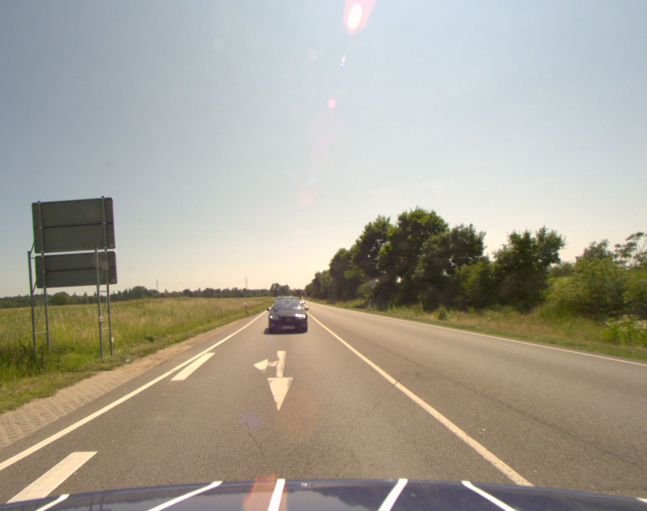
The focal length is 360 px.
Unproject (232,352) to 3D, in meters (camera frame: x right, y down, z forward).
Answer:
(-2.74, 2.89, 10.32)

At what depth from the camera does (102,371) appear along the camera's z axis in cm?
747

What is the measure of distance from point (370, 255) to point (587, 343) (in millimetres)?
33634

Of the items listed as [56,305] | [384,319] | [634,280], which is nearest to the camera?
[634,280]

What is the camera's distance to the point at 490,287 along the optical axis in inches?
913

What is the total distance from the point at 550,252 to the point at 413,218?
17.6 meters

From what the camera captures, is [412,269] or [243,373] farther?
[412,269]

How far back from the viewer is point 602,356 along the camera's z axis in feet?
30.0

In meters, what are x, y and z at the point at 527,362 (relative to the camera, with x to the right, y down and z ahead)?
(4.53, 2.45, 8.49)

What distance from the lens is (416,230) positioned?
3798 cm

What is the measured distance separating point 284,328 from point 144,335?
5604 millimetres

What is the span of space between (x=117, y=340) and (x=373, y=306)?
30.7 m

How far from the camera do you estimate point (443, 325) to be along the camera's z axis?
17495mm

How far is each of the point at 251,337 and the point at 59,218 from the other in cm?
790

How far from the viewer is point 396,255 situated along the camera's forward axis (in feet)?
122

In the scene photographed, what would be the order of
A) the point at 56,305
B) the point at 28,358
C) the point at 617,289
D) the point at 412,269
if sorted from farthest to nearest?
the point at 56,305
the point at 412,269
the point at 617,289
the point at 28,358

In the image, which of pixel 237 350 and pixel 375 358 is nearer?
pixel 375 358

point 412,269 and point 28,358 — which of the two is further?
point 412,269

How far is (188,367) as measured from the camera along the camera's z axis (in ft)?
26.6

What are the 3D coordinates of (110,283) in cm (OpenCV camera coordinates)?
(-583, 75, 920)

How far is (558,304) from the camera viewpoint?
16882 millimetres

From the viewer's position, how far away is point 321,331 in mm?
16376

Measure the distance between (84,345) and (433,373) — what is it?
404 inches
